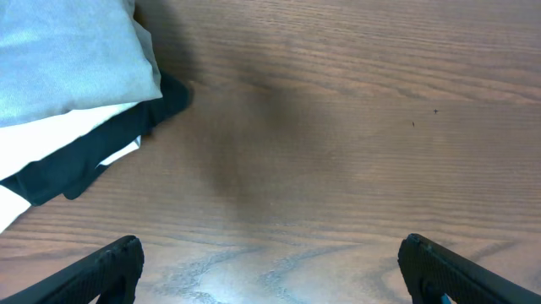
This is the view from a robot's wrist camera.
how much sideways and how much vertical for the gripper to target the white folded garment @ (63, 129)
1. left 14.7 cm and up 0.2 cm
2. right 14.7 cm and up 0.2 cm
1.

Quick check: fingertips to the white folded garment @ (63, 129), along the approach axis, how far?
1. 2.8 cm
2. 10.9 cm
3. 1.4 cm
4. 5.5 cm
2.

Which way should the end effector shift to line up with the black folded cloth @ (94, 156), left or right?
1. left
2. right
1.

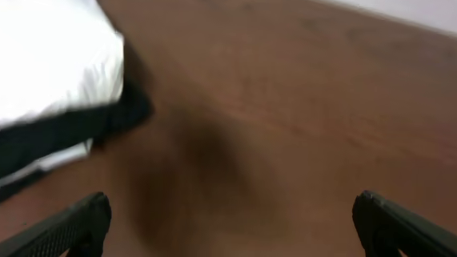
Quick check: fingertips to the black cloth @ (47, 132), along the approach axis, how far?
1. 9.2 cm
2. 4.8 cm
1.

Which way should the end effector shift to line up with the black cloth @ (47, 132), left or right?
1. left
2. right
1.

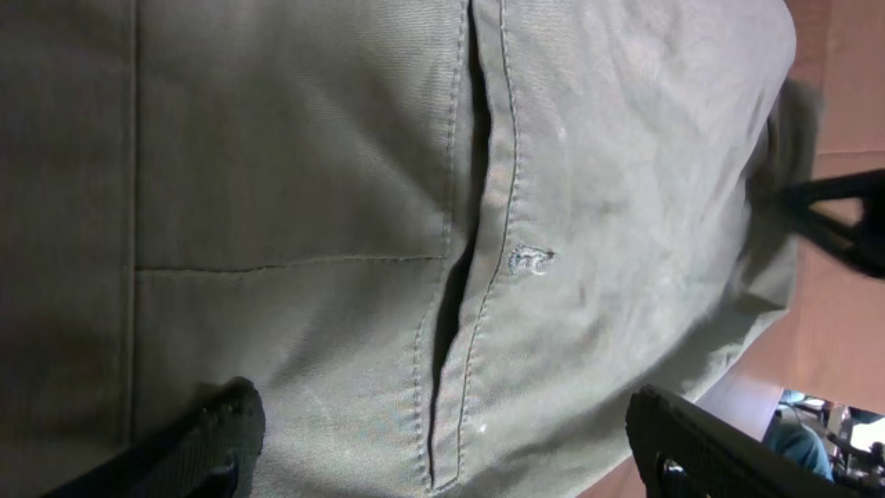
Quick check: fingertips to the garment @ (277, 166), along the approach axis, how far?
1. 2.4 cm
2. 4.5 cm
1.

Which way should the end effector shift to line up with the garment @ (277, 166), left or right?
1. right
2. left
2.

